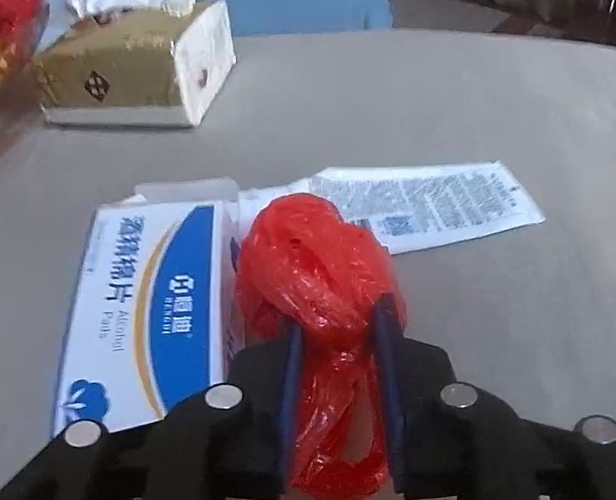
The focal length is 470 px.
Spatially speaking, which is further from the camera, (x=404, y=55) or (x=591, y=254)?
(x=404, y=55)

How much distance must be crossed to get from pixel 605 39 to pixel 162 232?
3.689 ft

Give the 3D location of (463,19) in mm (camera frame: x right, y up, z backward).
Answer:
(592, 869, -1544)

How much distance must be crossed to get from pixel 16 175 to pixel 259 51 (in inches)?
7.74

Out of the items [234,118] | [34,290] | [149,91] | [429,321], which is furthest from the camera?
[234,118]

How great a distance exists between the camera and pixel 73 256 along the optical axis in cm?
20.3

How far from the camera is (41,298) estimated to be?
0.614 ft

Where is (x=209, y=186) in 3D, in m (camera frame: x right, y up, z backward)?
(-0.046, 0.029, -0.215)

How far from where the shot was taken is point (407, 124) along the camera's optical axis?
24.9 centimetres

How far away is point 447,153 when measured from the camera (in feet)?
0.757

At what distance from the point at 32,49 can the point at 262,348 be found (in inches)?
11.02

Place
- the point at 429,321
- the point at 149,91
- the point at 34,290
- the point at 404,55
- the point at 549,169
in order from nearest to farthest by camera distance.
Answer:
the point at 429,321
the point at 34,290
the point at 549,169
the point at 149,91
the point at 404,55

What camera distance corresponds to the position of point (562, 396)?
14.0 centimetres

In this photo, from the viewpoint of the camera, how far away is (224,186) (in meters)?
0.219

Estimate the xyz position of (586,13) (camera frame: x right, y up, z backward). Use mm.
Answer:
(659, 543, -852)

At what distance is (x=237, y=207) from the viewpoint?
0.179 meters

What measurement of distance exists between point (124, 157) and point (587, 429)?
25.4 cm

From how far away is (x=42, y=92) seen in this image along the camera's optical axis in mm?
257

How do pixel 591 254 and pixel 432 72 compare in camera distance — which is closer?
pixel 591 254

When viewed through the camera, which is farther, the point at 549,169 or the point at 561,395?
the point at 549,169

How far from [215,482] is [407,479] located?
30 mm

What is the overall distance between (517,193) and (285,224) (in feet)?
0.446

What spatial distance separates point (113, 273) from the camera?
6.02 inches
